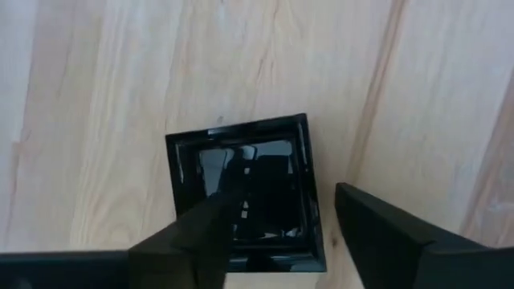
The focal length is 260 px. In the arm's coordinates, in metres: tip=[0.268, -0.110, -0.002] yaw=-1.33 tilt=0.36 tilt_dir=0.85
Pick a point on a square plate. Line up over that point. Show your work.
Square plate: pixel (240, 185)
Going straight down, the gripper lands at: (283, 192)
Gap right in the image ≈ -0.015 m
Gap up in the image ≈ 0.005 m
Image right, in the arm's axes = (cos(yaw), sin(yaw)) = (cos(-1.33), sin(-1.33)) = (0.238, -0.971)
Image up, in the arm's axes = (-sin(yaw), cos(yaw)) = (0.971, 0.238)
Move = gap right × image right + gap up × image up = -0.015 × (0.238, -0.971) + 0.005 × (0.971, 0.238) = (0.001, 0.016) m
Target = tip + move = (0.268, -0.110) + (0.001, 0.016) = (0.269, -0.094) m
Length of the move = √(0.001² + 0.016²) = 0.016 m
Lined up already (within 0.02 m)? 0.016 < 0.02, so yes
